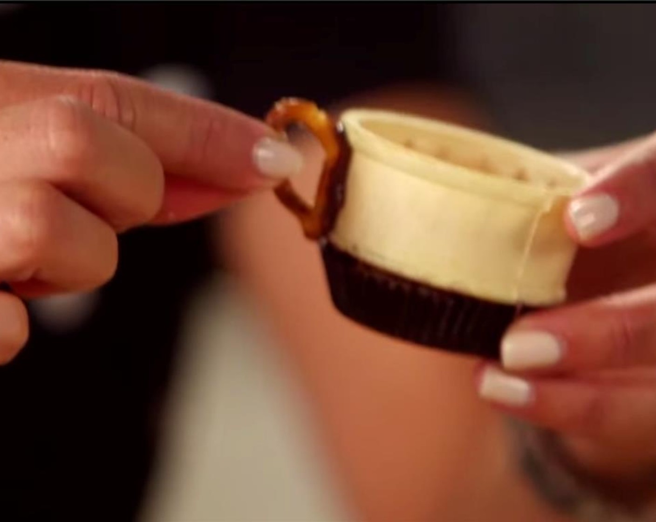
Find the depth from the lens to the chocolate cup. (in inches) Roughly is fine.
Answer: about 13 inches
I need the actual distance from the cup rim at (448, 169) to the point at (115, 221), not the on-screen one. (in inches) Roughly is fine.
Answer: about 3 inches
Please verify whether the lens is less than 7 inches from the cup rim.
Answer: no
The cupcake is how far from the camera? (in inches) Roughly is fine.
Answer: about 13 inches
